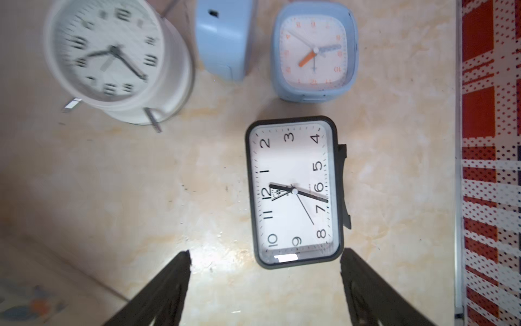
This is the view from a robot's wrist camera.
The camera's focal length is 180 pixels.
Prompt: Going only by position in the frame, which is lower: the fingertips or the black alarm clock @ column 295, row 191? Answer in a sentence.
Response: The fingertips are lower in the frame.

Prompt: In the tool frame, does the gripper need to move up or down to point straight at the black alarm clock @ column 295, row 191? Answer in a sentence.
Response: Shift down.

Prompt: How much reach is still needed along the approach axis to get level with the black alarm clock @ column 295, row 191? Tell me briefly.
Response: Roughly 9.9 centimetres.

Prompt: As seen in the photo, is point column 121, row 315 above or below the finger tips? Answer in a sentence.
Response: In the photo, point column 121, row 315 is below the finger tips.

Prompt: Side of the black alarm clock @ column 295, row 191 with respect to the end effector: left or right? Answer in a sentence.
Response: For the black alarm clock @ column 295, row 191, it's right.

